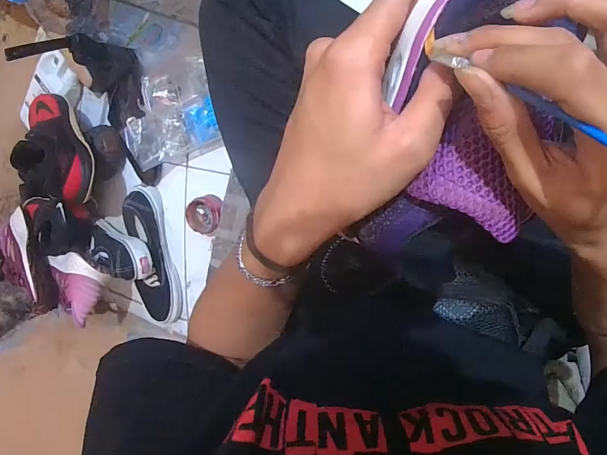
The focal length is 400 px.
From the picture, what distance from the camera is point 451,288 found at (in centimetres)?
33.2

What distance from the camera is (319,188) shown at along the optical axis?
0.184 meters

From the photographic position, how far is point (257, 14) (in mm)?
360

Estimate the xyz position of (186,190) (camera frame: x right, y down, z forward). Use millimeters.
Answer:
(-207, -59, 679)

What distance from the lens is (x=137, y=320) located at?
30.81 inches

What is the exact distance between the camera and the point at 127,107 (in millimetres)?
620

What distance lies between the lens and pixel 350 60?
162 millimetres

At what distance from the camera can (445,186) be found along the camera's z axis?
0.623 ft

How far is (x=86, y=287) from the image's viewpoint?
60.9 cm

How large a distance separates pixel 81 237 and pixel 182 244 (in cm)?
21.9

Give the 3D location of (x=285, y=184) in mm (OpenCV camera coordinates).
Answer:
(-9, -21, 197)

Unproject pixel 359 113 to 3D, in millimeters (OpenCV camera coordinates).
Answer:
(23, -49, 166)

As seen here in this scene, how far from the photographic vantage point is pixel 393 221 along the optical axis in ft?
0.747

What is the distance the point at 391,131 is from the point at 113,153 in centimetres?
65.5
